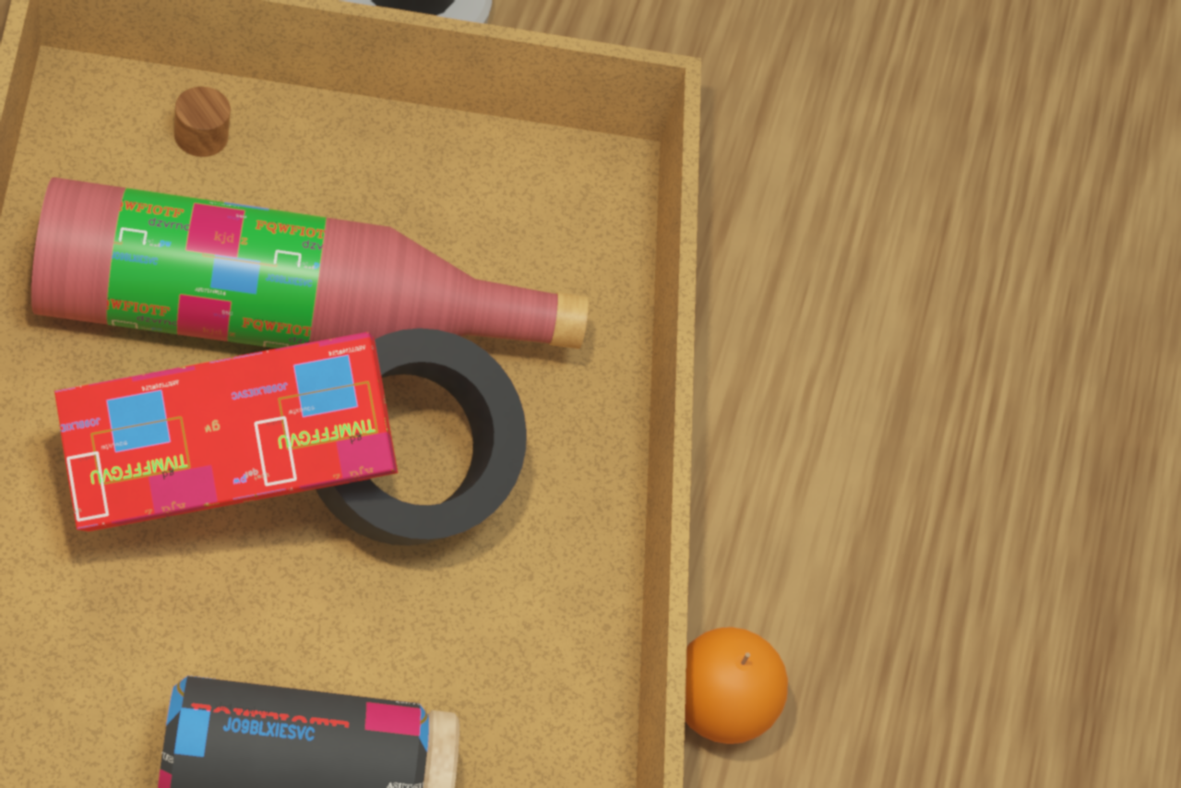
Who's closer to the camera, the box at pixel 225,432 or the spot at 413,230?
The box at pixel 225,432
Who's closer to the camera, the spot at 806,513 or the spot at 365,785?
The spot at 365,785
Can you tell if the cylinder at pixel 201,121 is more than 3 m away from the camera?
Nope
I'd like the distance from the camera to the bottle at pixel 264,274.
Around 1.2 m
Quick one: the spot at 201,729 nearer the lens than the spot at 985,257?
Yep
the depth at the spot at 467,522?
Around 1.2 m
Where along the depth axis is the spot at 7,316, counting from the camera?
Around 1.2 m
